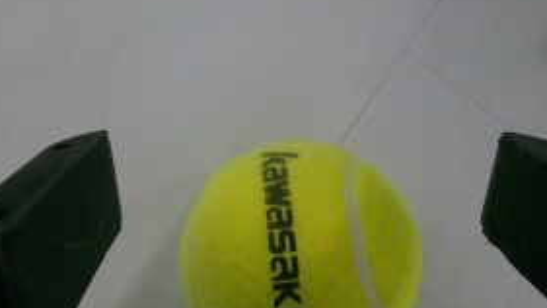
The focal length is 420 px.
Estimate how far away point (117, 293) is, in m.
0.139
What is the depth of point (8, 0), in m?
0.159
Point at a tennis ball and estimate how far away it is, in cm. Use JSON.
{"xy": [300, 248], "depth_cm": 9.0}
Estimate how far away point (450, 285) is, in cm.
16.4
